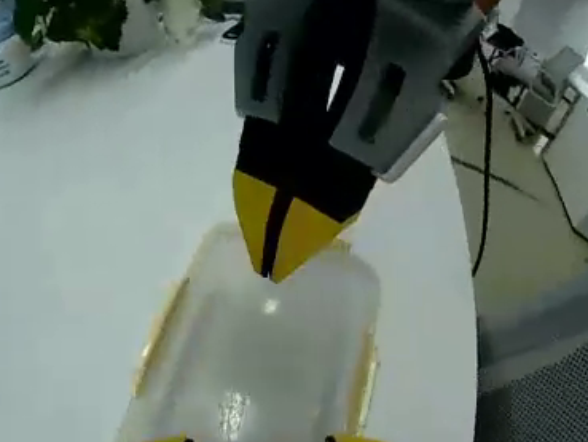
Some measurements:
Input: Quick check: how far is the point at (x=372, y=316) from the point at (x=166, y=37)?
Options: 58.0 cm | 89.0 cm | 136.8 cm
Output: 58.0 cm
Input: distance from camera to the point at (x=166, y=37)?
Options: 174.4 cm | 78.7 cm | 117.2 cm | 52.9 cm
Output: 52.9 cm
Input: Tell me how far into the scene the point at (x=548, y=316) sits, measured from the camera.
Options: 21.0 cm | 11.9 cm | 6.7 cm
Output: 21.0 cm
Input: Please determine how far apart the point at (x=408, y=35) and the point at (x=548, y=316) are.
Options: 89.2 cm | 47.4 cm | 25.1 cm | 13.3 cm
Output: 25.1 cm
